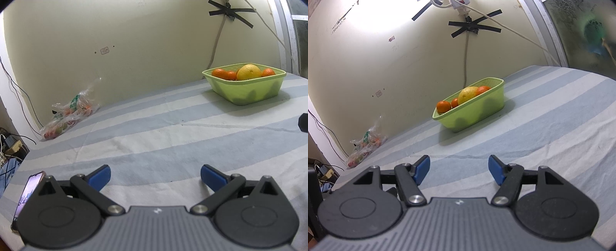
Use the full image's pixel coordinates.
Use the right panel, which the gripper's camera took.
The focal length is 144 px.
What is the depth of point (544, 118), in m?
0.197
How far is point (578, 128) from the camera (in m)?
0.138
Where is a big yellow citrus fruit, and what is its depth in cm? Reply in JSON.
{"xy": [467, 94], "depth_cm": 30.9}
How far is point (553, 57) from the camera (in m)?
0.462
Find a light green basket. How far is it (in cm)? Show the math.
Position in the image: (481, 114)
Opposite edges: (439, 121), (503, 87)
Size in the image = √((503 - 439)² + (121 - 87)²) = 72 px
Real size ≈ 14.8 cm
Distance = focal length · real size / size in the image = 144 · 14.8 / 72 = 29.6 cm
